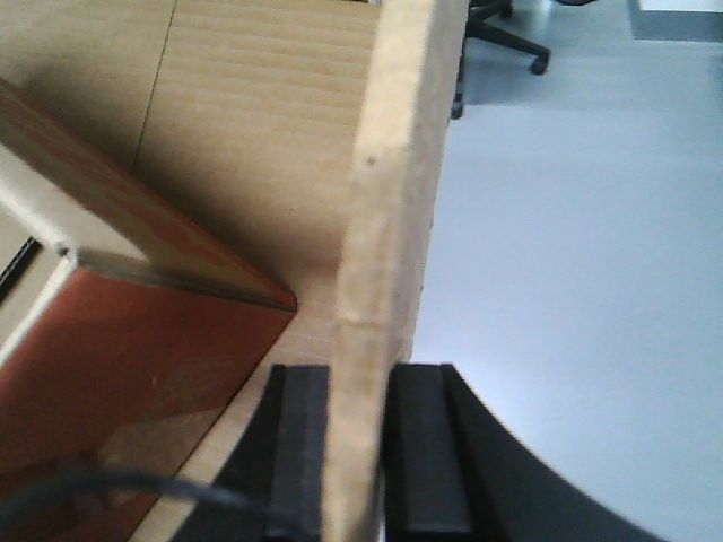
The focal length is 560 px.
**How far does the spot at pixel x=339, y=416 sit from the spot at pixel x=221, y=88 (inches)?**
10.2 inches or so.

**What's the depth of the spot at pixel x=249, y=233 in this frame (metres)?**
Close to 0.282 metres.

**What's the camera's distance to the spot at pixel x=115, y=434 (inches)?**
I'd say 9.0 inches.

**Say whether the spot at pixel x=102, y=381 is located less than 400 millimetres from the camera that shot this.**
yes

